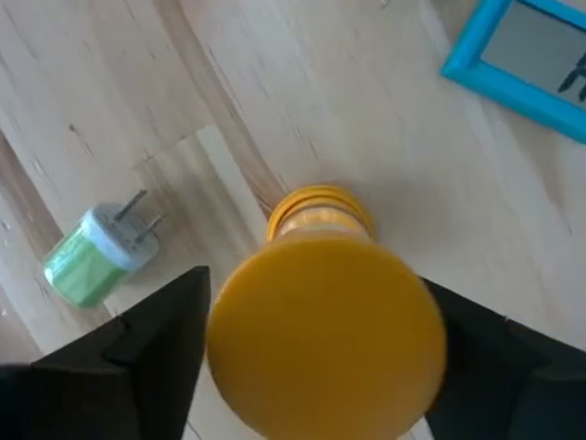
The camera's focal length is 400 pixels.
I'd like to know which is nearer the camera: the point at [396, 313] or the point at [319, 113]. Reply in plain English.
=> Out of the point at [396, 313] and the point at [319, 113], closest to the camera is the point at [396, 313].
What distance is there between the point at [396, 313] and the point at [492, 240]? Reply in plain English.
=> Measured point to point, the point at [396, 313] and the point at [492, 240] are 4.6 inches apart.
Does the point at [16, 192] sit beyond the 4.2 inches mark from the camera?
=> Yes
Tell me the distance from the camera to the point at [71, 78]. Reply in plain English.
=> The distance from the camera to the point at [71, 78] comes out to 6.4 inches.
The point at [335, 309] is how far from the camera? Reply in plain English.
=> From the look of it, the point at [335, 309] is 2.7 inches from the camera.
